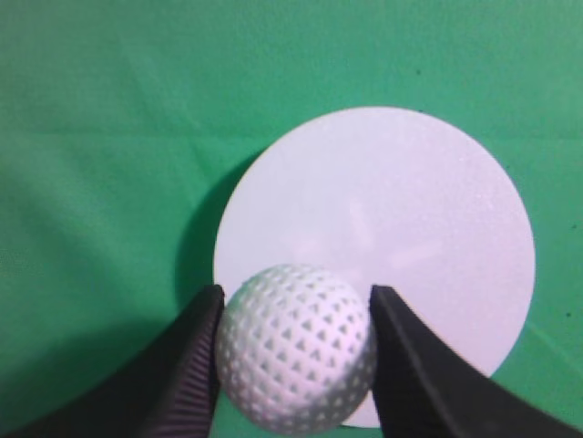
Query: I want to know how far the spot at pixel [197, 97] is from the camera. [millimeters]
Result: 188
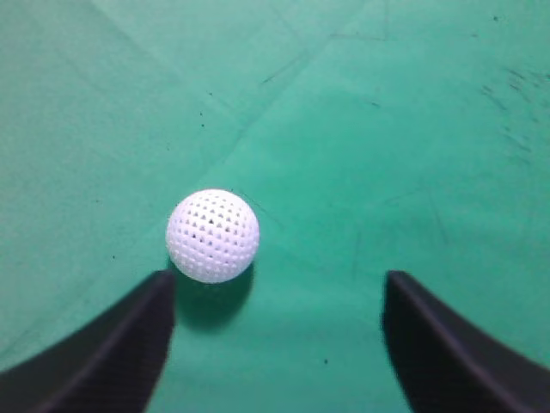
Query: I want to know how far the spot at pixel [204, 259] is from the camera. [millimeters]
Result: 168
